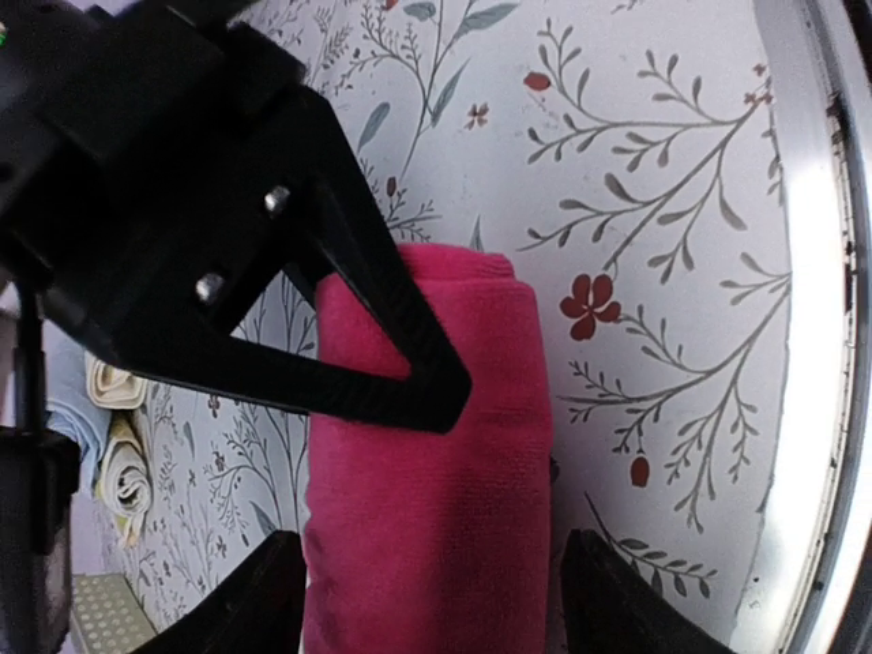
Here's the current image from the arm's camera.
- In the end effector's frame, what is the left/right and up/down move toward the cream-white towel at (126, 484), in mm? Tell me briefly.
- It's 250 mm to the left and 166 mm down.
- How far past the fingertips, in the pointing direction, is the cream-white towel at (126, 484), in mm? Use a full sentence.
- The forward distance from the fingertips along the tool axis to the cream-white towel at (126, 484) is 156 mm.
